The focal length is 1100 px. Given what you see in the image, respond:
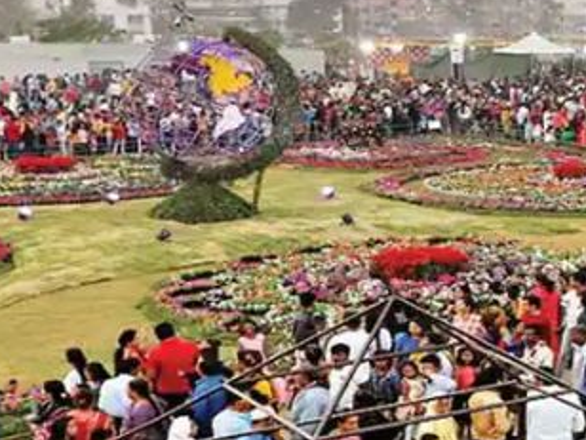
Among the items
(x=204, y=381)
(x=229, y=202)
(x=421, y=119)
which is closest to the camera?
(x=204, y=381)

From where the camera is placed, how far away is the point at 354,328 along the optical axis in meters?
11.2

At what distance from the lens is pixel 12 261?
18.2 m

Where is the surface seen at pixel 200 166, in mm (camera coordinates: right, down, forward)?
(-1812, -1046, 21454)

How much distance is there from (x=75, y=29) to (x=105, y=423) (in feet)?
218

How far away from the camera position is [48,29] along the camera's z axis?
239 ft

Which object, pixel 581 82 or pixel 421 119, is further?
pixel 581 82

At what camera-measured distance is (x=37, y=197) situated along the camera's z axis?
23774mm

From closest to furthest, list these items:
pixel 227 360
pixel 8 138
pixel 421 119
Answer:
pixel 227 360 → pixel 8 138 → pixel 421 119

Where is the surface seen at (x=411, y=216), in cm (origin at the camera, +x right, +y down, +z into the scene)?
(234, -8, 2242)

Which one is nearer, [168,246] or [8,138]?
[168,246]

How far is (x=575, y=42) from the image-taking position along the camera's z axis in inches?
2892

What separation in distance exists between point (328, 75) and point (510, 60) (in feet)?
29.6

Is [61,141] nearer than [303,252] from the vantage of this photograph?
No

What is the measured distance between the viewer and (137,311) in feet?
50.2

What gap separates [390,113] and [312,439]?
2922 centimetres

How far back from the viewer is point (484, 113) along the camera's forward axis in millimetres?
35624

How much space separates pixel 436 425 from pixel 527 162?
69.8ft

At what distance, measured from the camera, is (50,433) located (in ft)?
26.2

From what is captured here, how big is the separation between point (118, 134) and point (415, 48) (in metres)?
40.3

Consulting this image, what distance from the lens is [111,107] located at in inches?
1293

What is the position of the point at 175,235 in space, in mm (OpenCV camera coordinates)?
(-2165, 282, 20199)

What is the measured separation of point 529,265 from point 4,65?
131 ft
